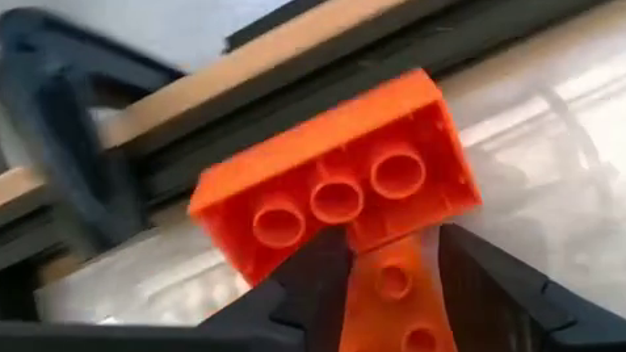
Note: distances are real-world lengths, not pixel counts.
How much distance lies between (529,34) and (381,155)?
5.4cm

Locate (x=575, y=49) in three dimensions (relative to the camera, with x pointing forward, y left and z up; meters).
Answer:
(0.102, -0.066, 0.032)

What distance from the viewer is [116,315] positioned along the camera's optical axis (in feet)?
0.452

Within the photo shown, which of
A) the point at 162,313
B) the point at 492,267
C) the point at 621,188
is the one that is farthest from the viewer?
the point at 162,313

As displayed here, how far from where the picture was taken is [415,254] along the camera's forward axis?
0.326 feet

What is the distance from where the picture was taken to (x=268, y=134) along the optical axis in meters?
0.117

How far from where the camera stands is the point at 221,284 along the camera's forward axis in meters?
0.128

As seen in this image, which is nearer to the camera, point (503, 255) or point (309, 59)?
point (503, 255)

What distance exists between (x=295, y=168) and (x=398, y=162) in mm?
23

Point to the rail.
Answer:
(352, 29)

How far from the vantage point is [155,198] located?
0.414 feet

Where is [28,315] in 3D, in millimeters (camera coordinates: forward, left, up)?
(144, 93, -46)

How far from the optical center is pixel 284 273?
0.254 feet

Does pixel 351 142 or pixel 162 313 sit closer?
pixel 351 142

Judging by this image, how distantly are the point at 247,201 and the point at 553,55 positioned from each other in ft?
0.276

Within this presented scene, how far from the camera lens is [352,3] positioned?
10.1 cm

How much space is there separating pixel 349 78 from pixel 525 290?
0.068 metres

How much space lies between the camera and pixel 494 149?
0.352 feet
